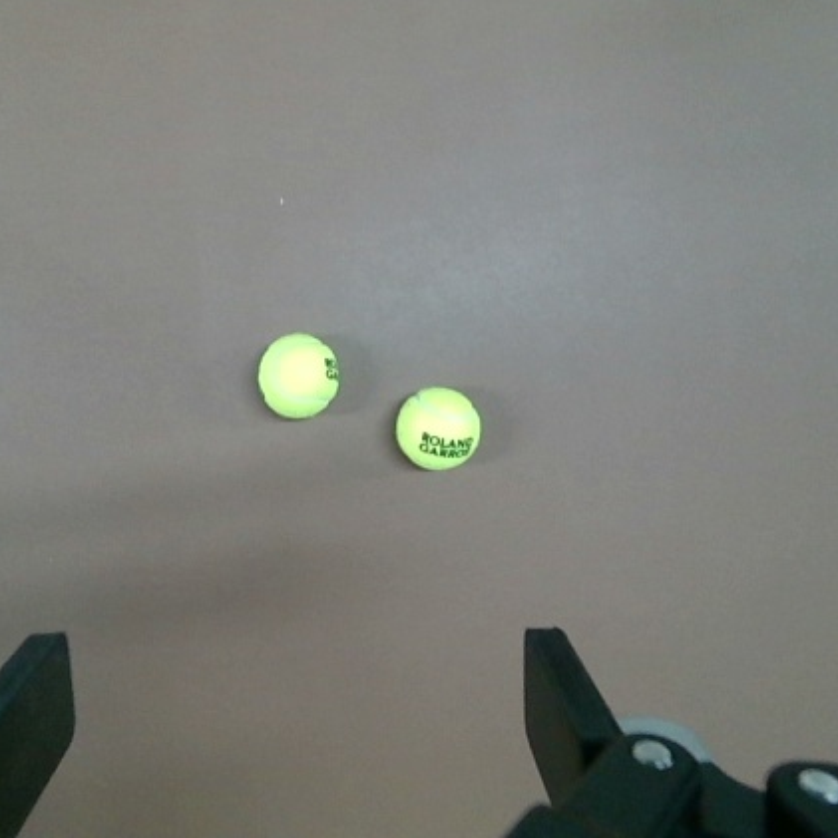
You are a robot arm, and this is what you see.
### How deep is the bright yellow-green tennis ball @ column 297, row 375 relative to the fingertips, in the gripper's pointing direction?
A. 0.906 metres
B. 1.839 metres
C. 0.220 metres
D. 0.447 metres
D

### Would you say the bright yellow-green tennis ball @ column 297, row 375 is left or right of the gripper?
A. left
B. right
A

